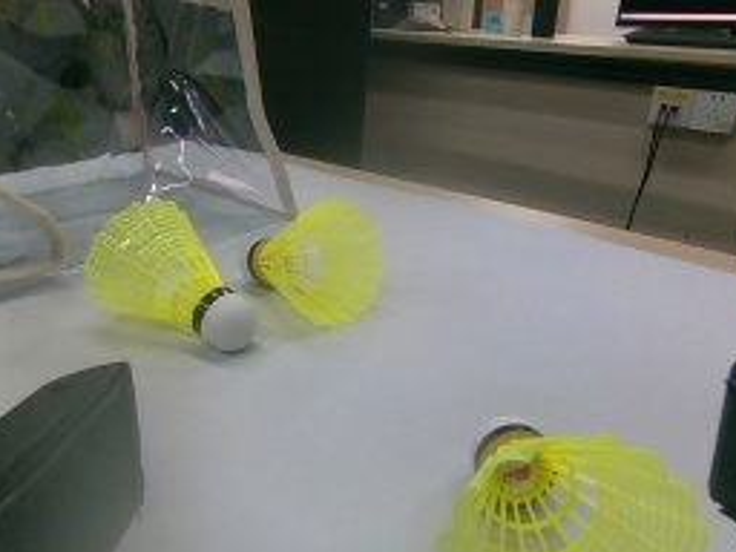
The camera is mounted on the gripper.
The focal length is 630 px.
> Would the rearmost shuttlecock at column 317, row 263 make it through a 1.5 inches-wide passage? Return JSON.
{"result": false}
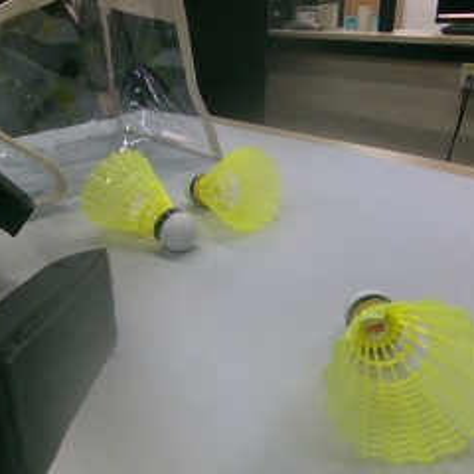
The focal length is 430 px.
> Would the shuttlecock at column 125, row 200 make it through a 1 inch-wide passage? Return JSON.
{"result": false}
